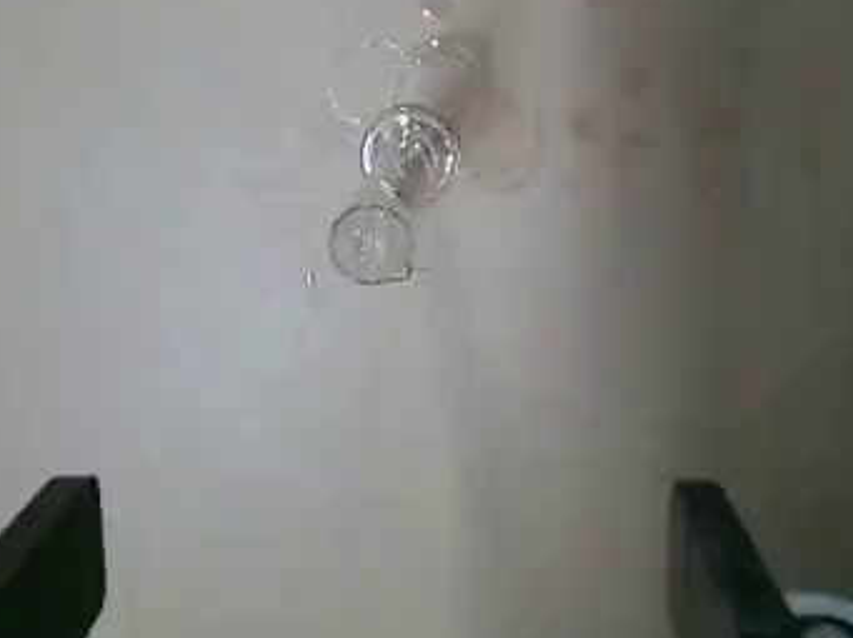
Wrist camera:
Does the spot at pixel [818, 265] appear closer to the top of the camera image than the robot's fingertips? Yes
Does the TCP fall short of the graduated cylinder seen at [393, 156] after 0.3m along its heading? Yes
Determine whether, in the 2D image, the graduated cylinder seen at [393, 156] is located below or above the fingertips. Above
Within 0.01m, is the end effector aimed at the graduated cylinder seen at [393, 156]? No
